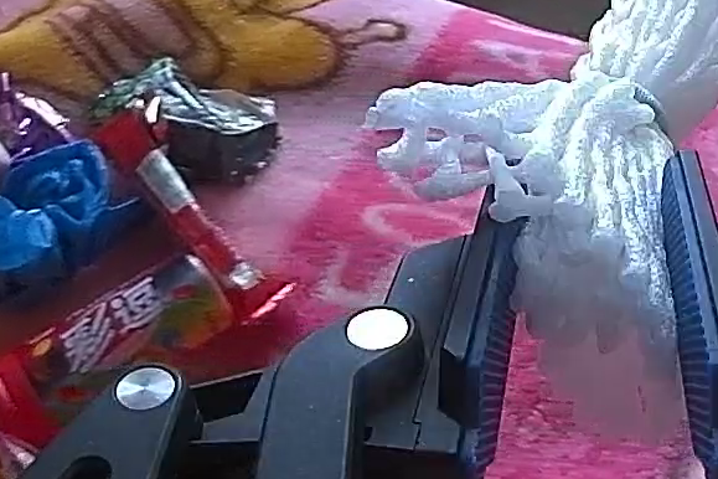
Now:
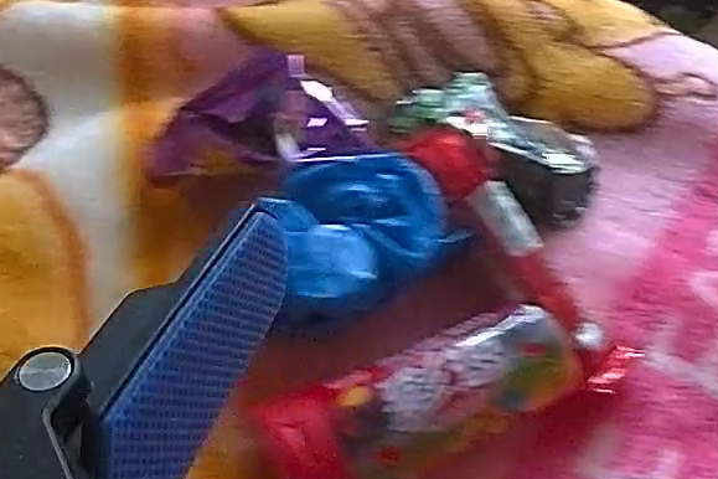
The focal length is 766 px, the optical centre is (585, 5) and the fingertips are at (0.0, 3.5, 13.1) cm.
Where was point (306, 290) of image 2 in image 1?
[1, 265]
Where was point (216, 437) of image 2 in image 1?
out of view
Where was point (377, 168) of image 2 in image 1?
[68, 155]
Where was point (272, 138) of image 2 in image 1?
out of view
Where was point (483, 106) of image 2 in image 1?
[165, 85]
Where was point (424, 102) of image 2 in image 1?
[117, 91]
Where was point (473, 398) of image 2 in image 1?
[133, 339]
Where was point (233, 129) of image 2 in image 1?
out of view
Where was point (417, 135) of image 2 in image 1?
[108, 122]
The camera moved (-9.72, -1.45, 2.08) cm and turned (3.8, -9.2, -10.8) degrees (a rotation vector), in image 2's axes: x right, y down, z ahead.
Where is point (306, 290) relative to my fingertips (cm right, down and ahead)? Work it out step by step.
Match in image 1: (1, 265)
Lens distortion: too large to triangulate
Estimated depth ≈ 19.0 cm
Right of the camera ≈ -7.7 cm
Down from the camera ≈ 7.8 cm
Offset = (right, down, depth) - fingertips = (-7.7, 7.8, 19.0) - (0.0, 3.5, 13.1) = (-7.7, 4.3, 5.9) cm
Is that point where the fingertips would close? no
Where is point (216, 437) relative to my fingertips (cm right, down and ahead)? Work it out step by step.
Match in image 1: out of view, so can't triangulate
Estimated depth ≈ 16.5 cm
Right of the camera ≈ -10.0 cm
Down from the camera ≈ 11.7 cm
Offset = (right, down, depth) - fingertips = (-10.0, 11.7, 16.5) - (0.0, 3.5, 13.1) = (-10.0, 8.2, 3.4) cm
Is that point where the fingertips would close? no
